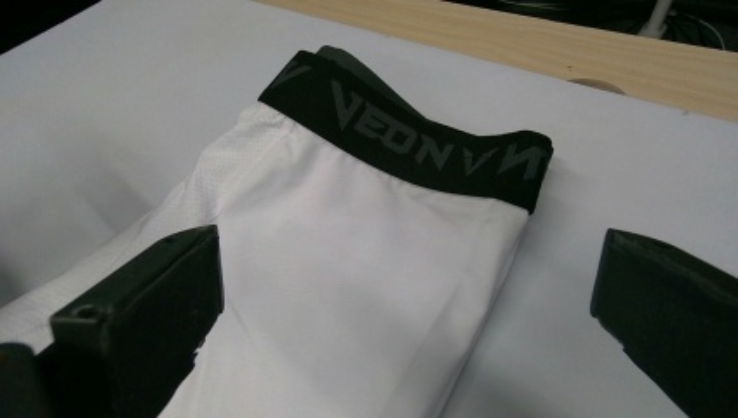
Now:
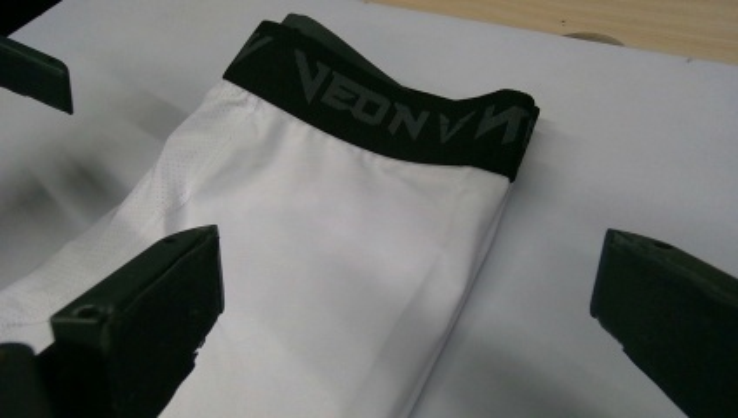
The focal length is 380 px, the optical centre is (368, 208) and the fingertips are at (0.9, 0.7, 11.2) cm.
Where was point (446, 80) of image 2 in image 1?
[466, 116]
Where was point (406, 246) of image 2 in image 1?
[429, 269]
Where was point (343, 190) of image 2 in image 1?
[371, 213]
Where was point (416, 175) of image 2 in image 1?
[442, 203]
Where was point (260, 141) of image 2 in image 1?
[293, 162]
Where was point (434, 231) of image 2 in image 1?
[457, 257]
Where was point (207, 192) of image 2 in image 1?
[240, 207]
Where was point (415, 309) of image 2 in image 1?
[437, 331]
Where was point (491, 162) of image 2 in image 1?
[513, 196]
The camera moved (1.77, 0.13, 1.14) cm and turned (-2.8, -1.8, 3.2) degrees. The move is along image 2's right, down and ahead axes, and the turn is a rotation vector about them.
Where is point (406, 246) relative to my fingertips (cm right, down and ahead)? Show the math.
In image 1: (429, 269)
Lens distortion: small
Corrected for the turn = (429, 269) rotated by (2.8, 1.8, -3.2) degrees = (444, 247)
Disparity in x = 444 - 406 = 38 px
Pixels from centre = 444 - 368 = 76 px
Depth = (focal length * move right - pixels from centre * move ahead) / disparity = (380 * 1.77 - 76 * 1.14) / 38 = (672.6 - 86.64) / 38 = 585.96 / 38 = 15.4 cm
Right of the camera = (x - centre x) * depth / focal length = (406 - 368) * 15.4 / 380 = 1.5 cm
Down from the camera = (y - centre y) * depth / focal length = (246 - 208) * 15.4 / 380 = 1.5 cm
Offset = (right, down, depth) - fingertips = (1.5, 1.5, 15.4) - (0.9, 0.7, 11.2) = (0.6, 0.8, 4.2) cm
Would the fingertips close on that exact spot? no
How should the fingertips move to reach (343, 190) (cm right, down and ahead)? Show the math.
In image 1: (371, 213)
Lens distortion: small
Corrected for the turn = (371, 213) rotated by (2.8, 1.8, -3.2) degrees = (383, 194)
Disparity in x = 383 - 343 = 40 px
Pixels from centre = 383 - 368 = 15 px
Depth = (focal length * move right - pixels from centre * move ahead) / disparity = (380 * 1.77 - 15 * 1.14) / 40 = (672.6 - 17.1) / 40 = 655.5 / 40 = 16.4 cm
Right of the camera = (x - centre x) * depth / focal length = (343 - 368) * 16.4 / 380 = -1.1 cm
Down from the camera = (y - centre y) * depth / focal length = (190 - 208) * 16.4 / 380 = -0.8 cm
Offset = (right, down, depth) - fingertips = (-1.1, -0.8, 16.4) - (0.9, 0.7, 11.2) = (-2.0, -1.5, 5.2) cm
Would the fingertips close on that exact spot? no
